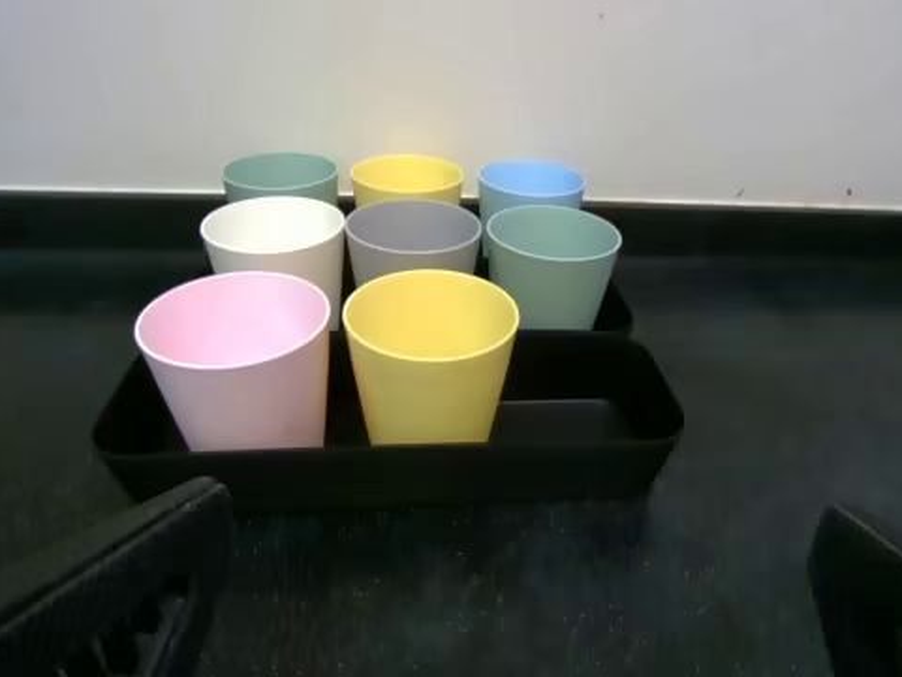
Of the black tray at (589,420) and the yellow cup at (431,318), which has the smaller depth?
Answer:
The closer one is the yellow cup.
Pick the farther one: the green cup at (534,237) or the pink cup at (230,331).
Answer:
Probably the green cup.
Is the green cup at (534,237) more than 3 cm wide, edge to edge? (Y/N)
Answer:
Y
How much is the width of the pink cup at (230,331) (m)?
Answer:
Something like 0.067 m.
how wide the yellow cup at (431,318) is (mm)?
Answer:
I'd say 64 mm.
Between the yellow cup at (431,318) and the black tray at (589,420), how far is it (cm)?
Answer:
Just about 11.0 cm.
